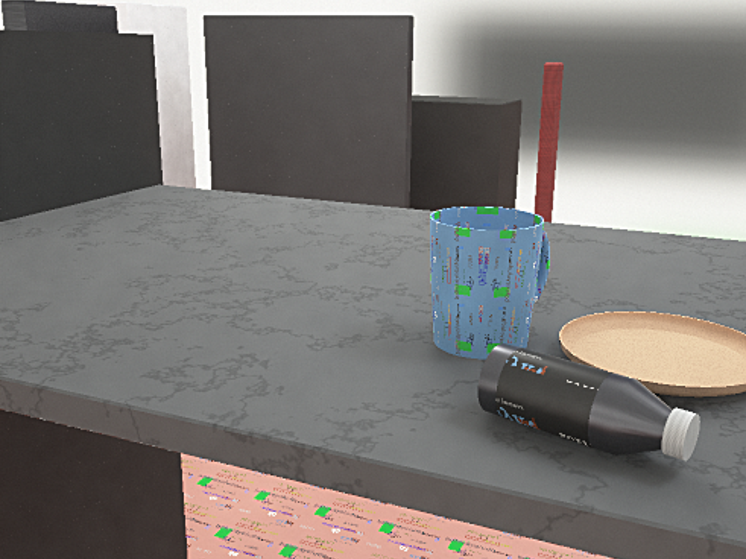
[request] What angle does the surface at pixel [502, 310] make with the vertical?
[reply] 4°
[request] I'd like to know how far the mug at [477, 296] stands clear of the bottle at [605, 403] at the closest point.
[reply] 3.0in
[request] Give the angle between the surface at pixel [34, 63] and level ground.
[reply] 90°
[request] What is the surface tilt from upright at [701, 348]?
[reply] 90°
